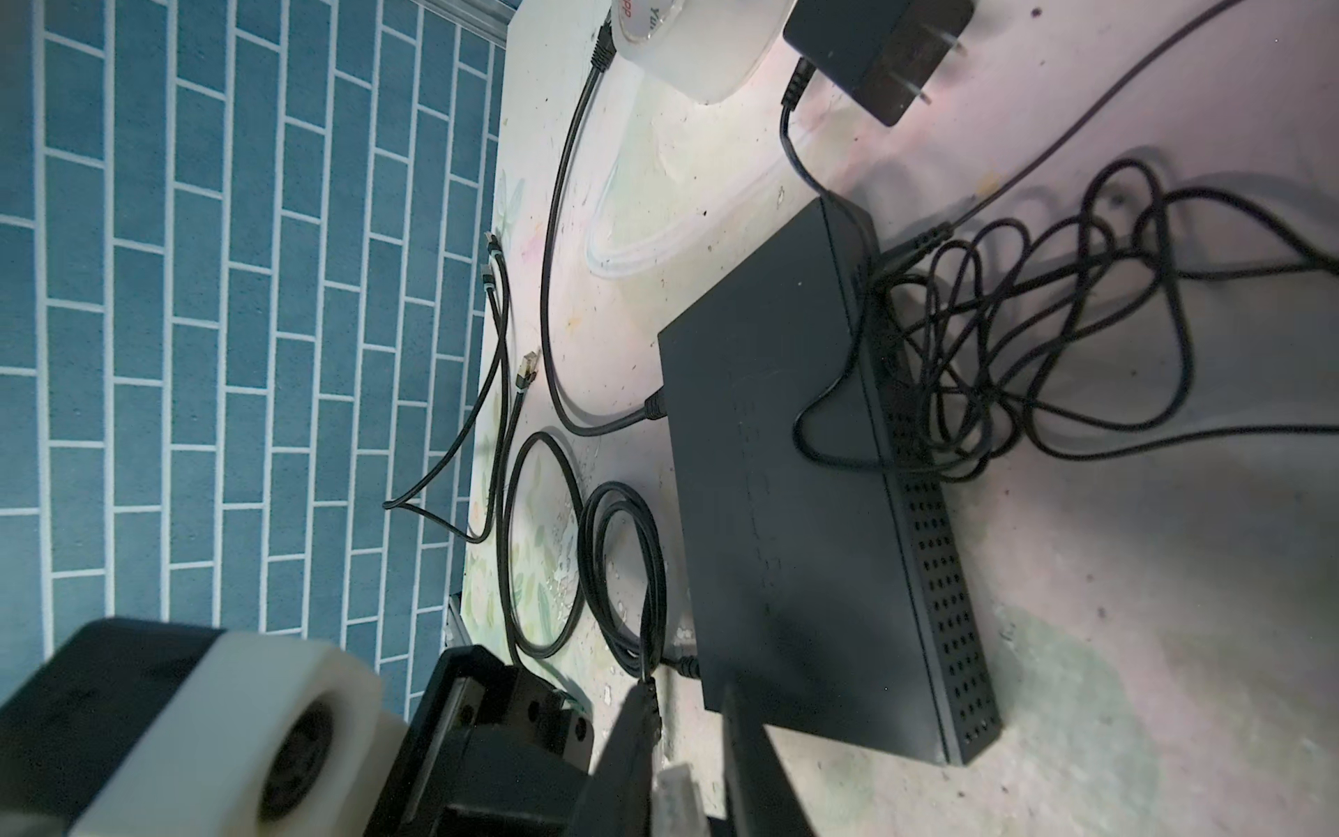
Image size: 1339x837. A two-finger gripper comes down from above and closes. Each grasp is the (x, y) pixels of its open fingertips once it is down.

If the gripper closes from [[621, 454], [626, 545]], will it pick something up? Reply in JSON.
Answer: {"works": true}

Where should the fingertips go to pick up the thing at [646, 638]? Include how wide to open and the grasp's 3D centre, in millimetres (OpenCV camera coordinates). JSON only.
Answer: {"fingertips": [[618, 462], [625, 536]], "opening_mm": 44, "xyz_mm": [-37, 36, 294]}

